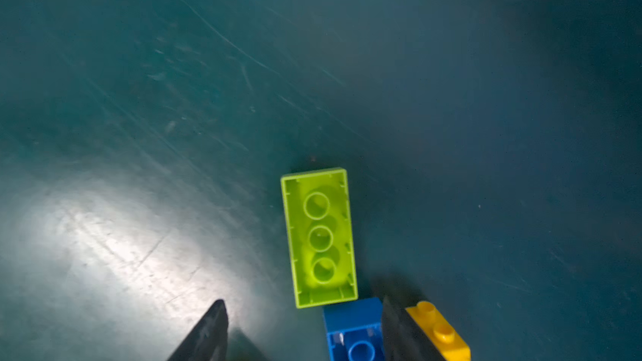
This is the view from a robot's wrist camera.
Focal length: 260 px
If a marble started at the yellow lego at pixel (445, 335) and rolled straight toward the left edge of the photo, would it cross the photo's centre line?

yes

Suppose the picture is mirrored top-to-bottom. Is the lime-green lego at pixel (319, 238) then to the left or right of the yellow lego at pixel (445, 335)?

left

If someone viewed this photo upside down, would the loose blue lego at pixel (356, 358) look higher than the lime-green lego at pixel (319, 238) to them?

yes

